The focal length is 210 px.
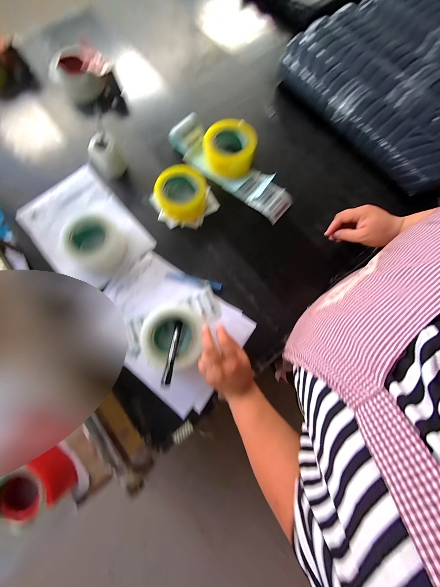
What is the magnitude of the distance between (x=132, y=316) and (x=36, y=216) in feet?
1.135

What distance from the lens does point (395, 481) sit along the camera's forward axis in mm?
146

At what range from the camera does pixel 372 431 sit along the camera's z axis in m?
0.170

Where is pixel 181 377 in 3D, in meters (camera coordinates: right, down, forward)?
(-0.082, 0.179, 0.446)

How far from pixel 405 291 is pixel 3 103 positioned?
1100 millimetres

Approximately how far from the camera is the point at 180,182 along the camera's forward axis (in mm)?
483

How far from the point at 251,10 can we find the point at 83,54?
1.968 ft

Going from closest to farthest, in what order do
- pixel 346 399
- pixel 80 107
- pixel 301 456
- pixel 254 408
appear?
1. pixel 346 399
2. pixel 301 456
3. pixel 254 408
4. pixel 80 107

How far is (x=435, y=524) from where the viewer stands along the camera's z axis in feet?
0.411

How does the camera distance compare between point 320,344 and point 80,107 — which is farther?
point 80,107

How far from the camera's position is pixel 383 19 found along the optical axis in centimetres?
56.7

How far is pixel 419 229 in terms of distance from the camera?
0.255m

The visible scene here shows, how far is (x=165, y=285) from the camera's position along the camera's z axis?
18.68 inches

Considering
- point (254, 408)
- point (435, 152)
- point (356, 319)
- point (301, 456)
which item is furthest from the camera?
point (435, 152)

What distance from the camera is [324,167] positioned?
54.6 cm

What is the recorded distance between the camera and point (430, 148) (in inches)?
17.83

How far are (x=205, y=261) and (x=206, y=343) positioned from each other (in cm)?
20.6

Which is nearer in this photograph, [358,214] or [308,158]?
[358,214]

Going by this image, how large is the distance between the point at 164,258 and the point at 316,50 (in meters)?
0.654

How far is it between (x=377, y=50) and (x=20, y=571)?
1308 mm

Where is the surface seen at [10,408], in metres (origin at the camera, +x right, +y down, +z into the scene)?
(-0.490, 0.269, 0.487)

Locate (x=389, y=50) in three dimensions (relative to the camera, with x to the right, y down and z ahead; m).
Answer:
(0.429, -0.613, 0.527)
